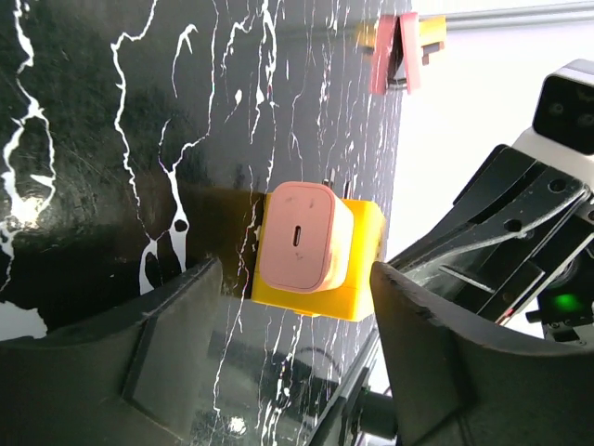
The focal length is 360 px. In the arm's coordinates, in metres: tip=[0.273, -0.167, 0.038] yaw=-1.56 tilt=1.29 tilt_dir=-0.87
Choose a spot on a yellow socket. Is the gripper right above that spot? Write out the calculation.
Yellow socket: pixel (357, 269)
Where the gripper would land: (293, 273)
Gap right in the image: about 0.025 m
Gap up in the image: about -0.003 m
Image right, in the arm's axes = (cos(yaw), sin(yaw)) = (cos(-1.56), sin(-1.56)) = (0.011, -1.000)
Image up, in the arm's axes = (-sin(yaw), cos(yaw)) = (1.000, 0.011)
Move = gap right * image right + gap up * image up = 0.025 * (0.011, -1.000) + (-0.003) * (1.000, 0.011) = (-0.003, -0.025) m
New position = tip + move = (0.273, -0.167) + (-0.003, -0.025) = (0.270, -0.192) m
Length of the move = sqrt((-0.003)^2 + (-0.025)^2) = 0.025 m
Lined up (within 0.02 m)? 0.025 >= 0.02, so no
